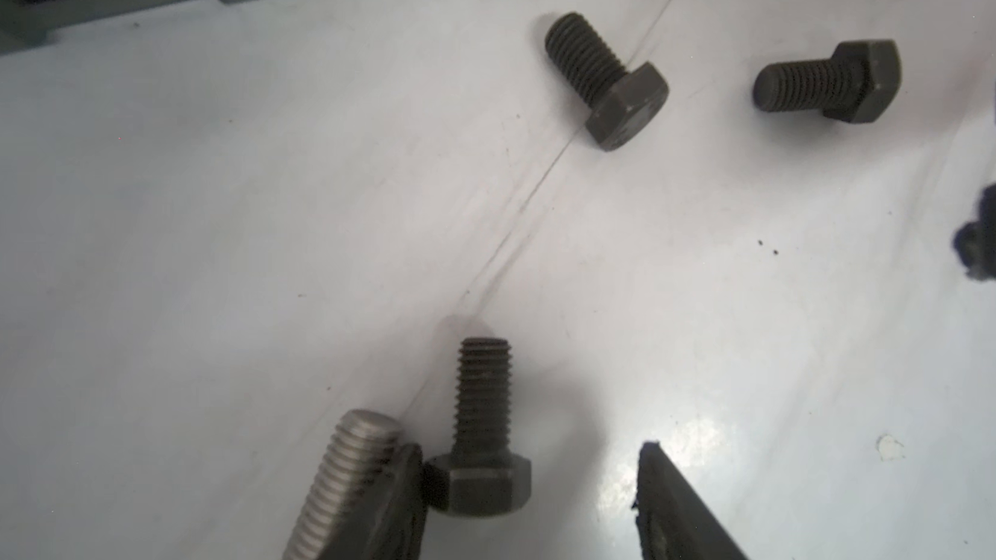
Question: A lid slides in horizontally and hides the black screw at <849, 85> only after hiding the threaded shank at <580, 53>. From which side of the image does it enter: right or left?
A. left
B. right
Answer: A. left

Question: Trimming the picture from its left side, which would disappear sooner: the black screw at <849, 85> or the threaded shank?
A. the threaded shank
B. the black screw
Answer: A. the threaded shank

